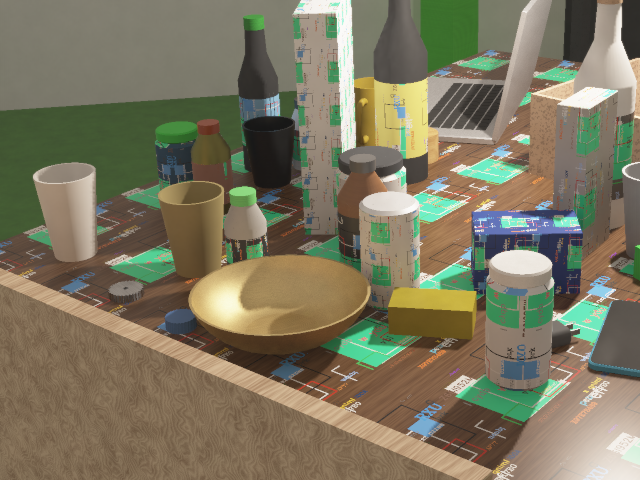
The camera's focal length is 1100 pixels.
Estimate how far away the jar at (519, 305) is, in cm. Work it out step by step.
True span ~ 13.4 cm
Edge pixels: (518, 390), (520, 250)
Span in pixels = sqrt((520 - 518)**2 + (390 - 250)**2) = 140 px
Distance from the camera = focal length * true span / span in pixels = 1100 * 13.4 / 140 = 105.3 cm
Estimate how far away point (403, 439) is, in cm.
71.7
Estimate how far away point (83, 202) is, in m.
1.371
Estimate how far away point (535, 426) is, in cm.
101.3
